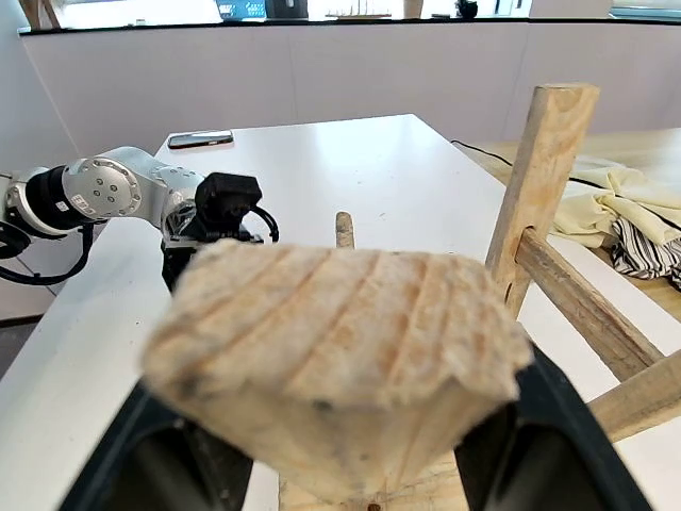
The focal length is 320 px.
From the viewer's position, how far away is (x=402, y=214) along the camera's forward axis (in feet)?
1.71

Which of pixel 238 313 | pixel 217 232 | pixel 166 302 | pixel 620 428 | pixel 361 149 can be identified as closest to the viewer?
pixel 238 313

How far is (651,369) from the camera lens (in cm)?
12.2

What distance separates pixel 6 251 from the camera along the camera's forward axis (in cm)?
31.7

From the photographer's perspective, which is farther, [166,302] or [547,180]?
[166,302]

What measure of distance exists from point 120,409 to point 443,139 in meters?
0.83

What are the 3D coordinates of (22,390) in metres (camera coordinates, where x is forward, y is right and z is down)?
(0.291, -0.298, 0.114)

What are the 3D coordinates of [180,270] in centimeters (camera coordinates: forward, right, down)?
(26.6, -13.8, 0.4)

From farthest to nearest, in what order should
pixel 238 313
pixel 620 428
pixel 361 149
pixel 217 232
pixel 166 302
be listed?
pixel 361 149
pixel 166 302
pixel 217 232
pixel 620 428
pixel 238 313

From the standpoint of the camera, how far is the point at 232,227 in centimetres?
26.5

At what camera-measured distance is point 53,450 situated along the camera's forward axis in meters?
0.25

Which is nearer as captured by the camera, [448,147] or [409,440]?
[409,440]

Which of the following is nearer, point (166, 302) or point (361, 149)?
point (166, 302)

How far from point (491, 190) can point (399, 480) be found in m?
0.59

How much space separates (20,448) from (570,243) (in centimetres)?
63.7

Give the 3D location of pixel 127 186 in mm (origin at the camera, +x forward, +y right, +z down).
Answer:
(291, -198, -71)

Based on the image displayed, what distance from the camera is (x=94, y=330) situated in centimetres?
34.5

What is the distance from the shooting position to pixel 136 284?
39.8cm

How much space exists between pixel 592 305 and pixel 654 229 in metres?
0.39

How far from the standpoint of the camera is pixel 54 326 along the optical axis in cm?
34.9

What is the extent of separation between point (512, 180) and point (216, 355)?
187 mm

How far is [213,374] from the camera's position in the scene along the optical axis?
0.05 m

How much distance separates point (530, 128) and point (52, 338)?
0.46 meters
